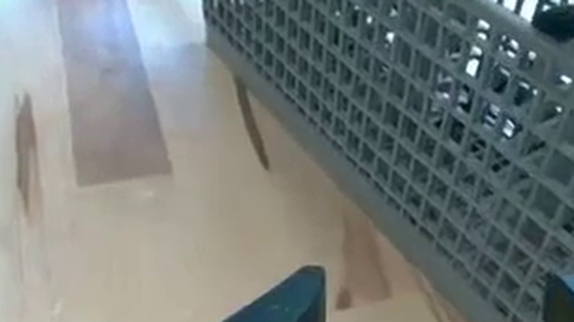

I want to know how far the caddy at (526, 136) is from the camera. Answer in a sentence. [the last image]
The depth of the caddy at (526, 136) is 197 mm.
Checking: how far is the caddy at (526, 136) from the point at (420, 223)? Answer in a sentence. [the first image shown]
The distance separating the caddy at (526, 136) and the point at (420, 223) is roughly 78 mm.
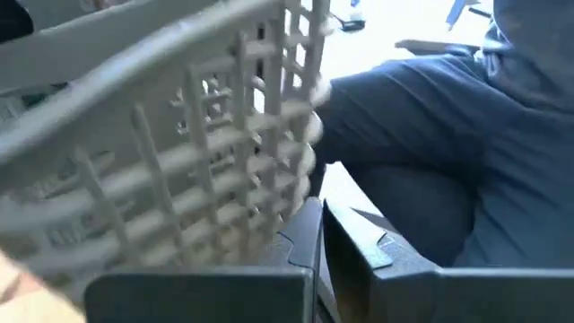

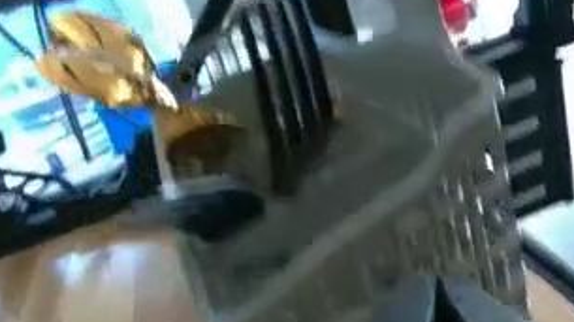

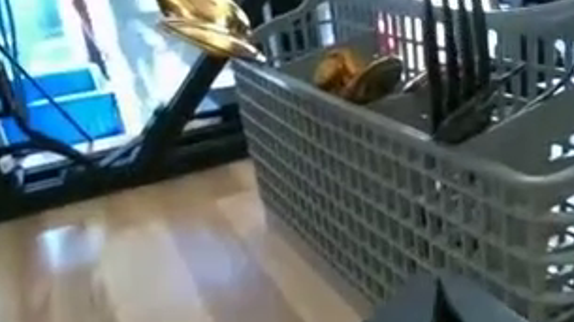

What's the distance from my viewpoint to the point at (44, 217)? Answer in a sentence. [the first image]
The point at (44, 217) is at a depth of 289 mm.
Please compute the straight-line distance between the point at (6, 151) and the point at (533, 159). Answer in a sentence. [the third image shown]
The Euclidean distance from the point at (6, 151) to the point at (533, 159) measures 542 mm.
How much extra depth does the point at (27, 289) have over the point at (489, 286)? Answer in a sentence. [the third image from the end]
Depth-wise, the point at (27, 289) exceeds the point at (489, 286) by 116 mm.
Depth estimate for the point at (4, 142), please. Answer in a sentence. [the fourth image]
The point at (4, 142) sits 566 mm from the camera.
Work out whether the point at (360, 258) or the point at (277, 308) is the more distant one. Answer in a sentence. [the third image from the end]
As for the point at (360, 258) and the point at (277, 308), the farther away is the point at (360, 258).
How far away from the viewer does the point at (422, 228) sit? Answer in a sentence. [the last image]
In camera coordinates, the point at (422, 228) has a depth of 242 mm.
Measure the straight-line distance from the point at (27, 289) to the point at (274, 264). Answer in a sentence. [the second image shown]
The vector from the point at (27, 289) to the point at (274, 264) has a length of 168 mm.
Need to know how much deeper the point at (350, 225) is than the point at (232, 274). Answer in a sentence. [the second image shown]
Measured from the camera, the point at (350, 225) sits behind the point at (232, 274) by 47 mm.
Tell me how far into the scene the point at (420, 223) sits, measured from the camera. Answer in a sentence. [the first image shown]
The point at (420, 223) appears at a camera distance of 262 mm.
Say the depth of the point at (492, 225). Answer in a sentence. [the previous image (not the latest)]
The point at (492, 225) appears at a camera distance of 159 mm.
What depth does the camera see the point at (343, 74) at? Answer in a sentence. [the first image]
Measured from the camera, the point at (343, 74) is 284 mm away.
